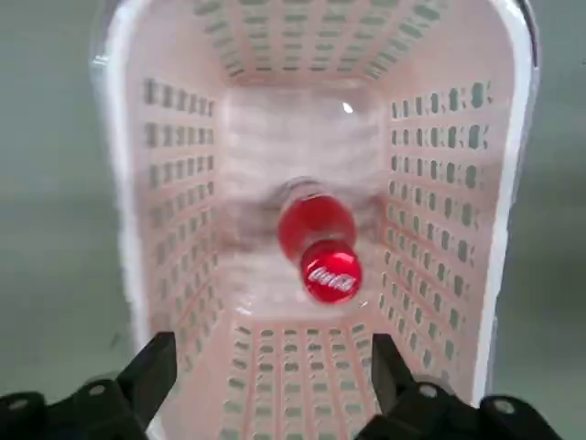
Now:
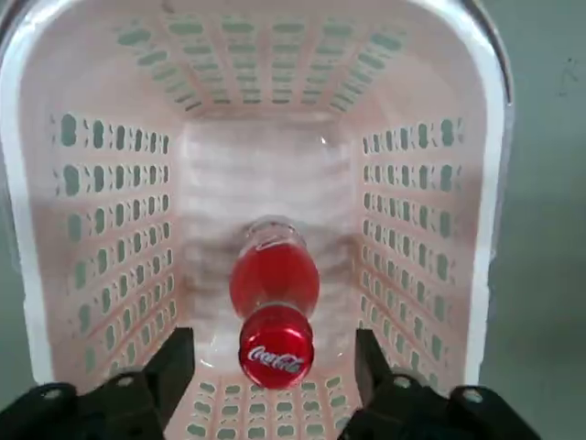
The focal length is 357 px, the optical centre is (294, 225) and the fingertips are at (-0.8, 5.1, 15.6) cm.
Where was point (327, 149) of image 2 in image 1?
[357, 115]
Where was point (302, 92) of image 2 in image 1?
[340, 59]
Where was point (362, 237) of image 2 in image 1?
[388, 198]
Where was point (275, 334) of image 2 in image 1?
[331, 259]
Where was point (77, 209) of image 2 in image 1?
[155, 161]
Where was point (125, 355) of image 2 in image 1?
[183, 293]
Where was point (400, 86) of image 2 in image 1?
[434, 53]
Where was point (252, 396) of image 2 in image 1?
[285, 338]
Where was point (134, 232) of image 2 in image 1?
[190, 186]
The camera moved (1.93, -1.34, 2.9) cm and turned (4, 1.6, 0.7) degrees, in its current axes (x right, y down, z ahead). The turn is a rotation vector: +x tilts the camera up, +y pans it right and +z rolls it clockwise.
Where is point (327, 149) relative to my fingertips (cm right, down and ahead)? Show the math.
Match in image 1: (357, 115)
Lens distortion: small
Corrected for the turn = (357, 115) rotated by (-4, -1.6, -0.7) degrees = (345, 142)
Parallax in x = 345 - 327 = 18 px
Pixels from centre = 345 - 294 = 51 px
Depth = (focal length × move right - pixels from centre × move ahead) / parallax = (357 × 1.93 - 51 × 2.9) / 18 = (689.01 - 147.9) / 18 = 541.11 / 18 = 30.1 cm
Right of the camera = (x - centre x) × depth / focal length = (327 - 294) × 30.1 / 357 = 2.8 cm
Down from the camera = (y - centre y) × depth / focal length = (149 - 225) × 30.1 / 357 = -6.4 cm
Offset = (right, down, depth) - fingertips = (2.8, -6.4, 30.1) - (-0.8, 5.1, 15.6) = (3.6, -11.5, 14.5) cm
Between the fingers? no
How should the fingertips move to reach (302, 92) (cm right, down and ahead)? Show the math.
Match in image 1: (340, 59)
Lens distortion: small
Corrected for the turn = (340, 59) rotated by (-4, -1.6, -0.7) degrees = (327, 88)
Parallax in x = 327 - 302 = 25 px
Pixels from centre = 327 - 294 = 33 px
Depth = (focal length × move right - pixels from centre × move ahead) / parallax = (357 × 1.93 - 33 × 2.9) / 25 = (689.01 - 95.7) / 25 = 593.31 / 25 = 23.7 cm
Right of the camera = (x - centre x) × depth / focal length = (302 - 294) × 23.7 / 357 = 0.5 cm
Down from the camera = (y - centre y) × depth / focal length = (92 - 225) × 23.7 / 357 = -8.8 cm
Offset = (right, down, depth) - fingertips = (0.5, -8.8, 23.7) - (-0.8, 5.1, 15.6) = (1.3, -13.9, 8.1) cm
Between the fingers? no
